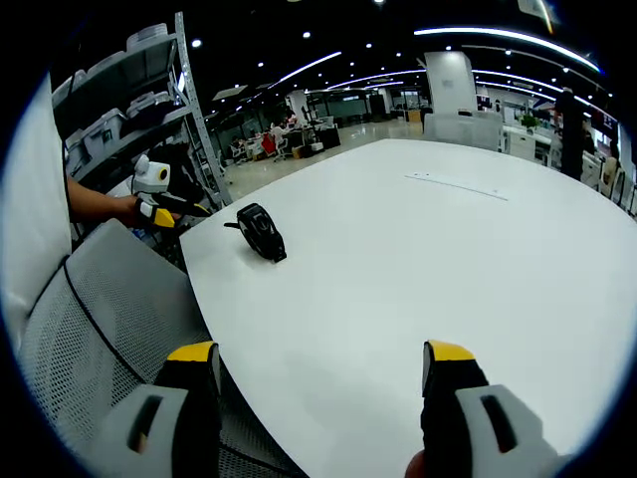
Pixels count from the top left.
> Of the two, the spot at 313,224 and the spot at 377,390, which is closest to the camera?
the spot at 377,390
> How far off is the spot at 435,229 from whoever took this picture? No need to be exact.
31 centimeters
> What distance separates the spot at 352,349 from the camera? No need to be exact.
19 centimeters
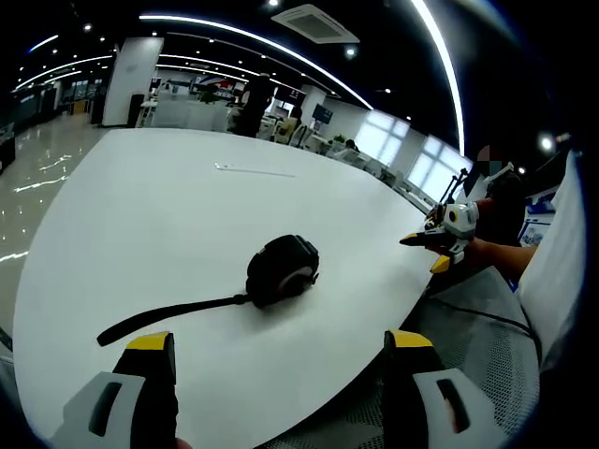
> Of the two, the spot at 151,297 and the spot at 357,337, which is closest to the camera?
the spot at 151,297
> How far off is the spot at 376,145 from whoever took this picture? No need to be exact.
531 centimeters
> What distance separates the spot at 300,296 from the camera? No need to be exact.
27 centimeters
